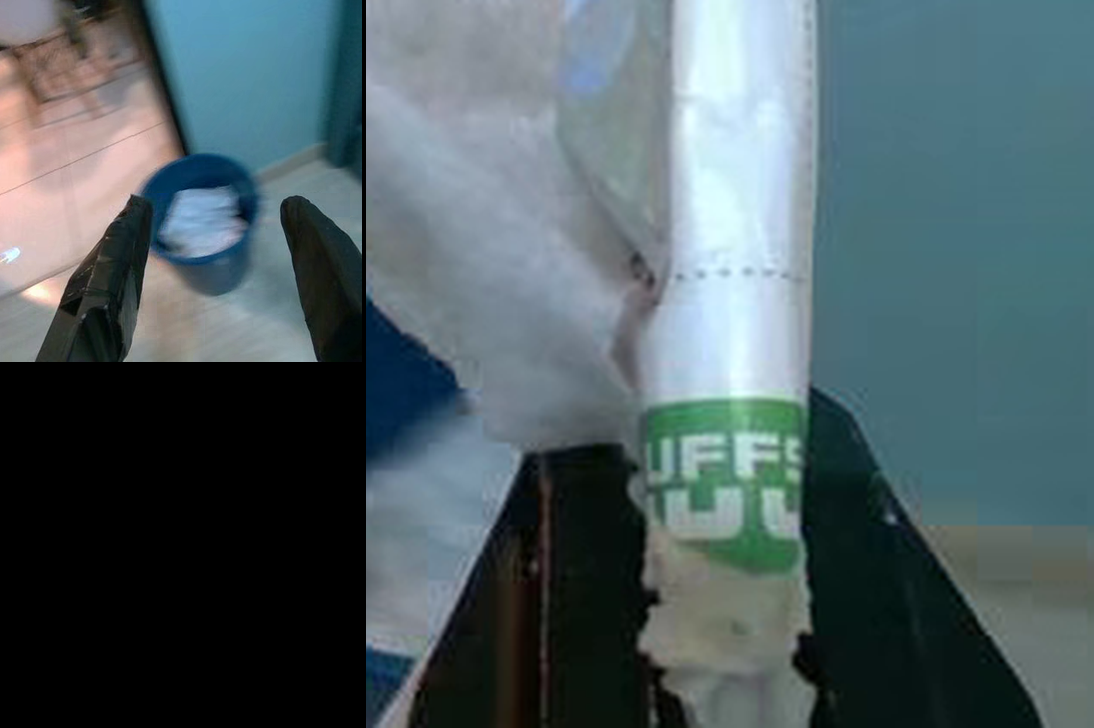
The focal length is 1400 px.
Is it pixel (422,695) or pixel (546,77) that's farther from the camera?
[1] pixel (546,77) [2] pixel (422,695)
1
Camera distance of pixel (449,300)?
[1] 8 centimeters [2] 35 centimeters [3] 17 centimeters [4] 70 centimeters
1
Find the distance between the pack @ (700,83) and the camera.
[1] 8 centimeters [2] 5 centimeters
1
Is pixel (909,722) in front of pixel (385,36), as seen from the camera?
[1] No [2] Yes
2
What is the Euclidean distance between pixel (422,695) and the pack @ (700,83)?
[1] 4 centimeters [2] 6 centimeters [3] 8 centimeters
1
